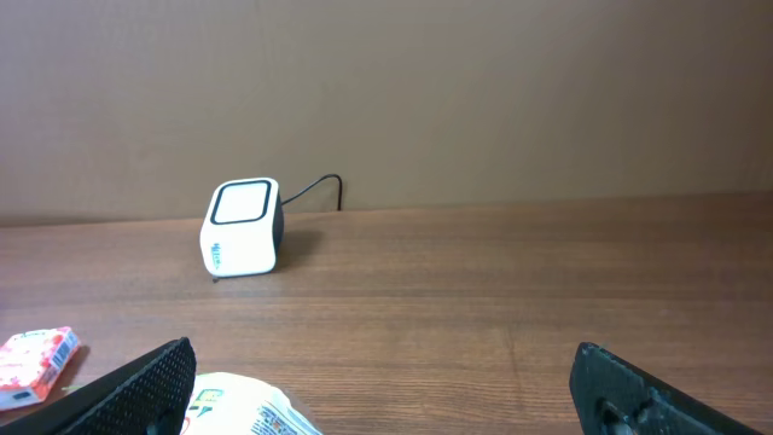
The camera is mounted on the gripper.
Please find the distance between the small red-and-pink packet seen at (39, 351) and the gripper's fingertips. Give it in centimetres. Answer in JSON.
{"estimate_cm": 41.8}
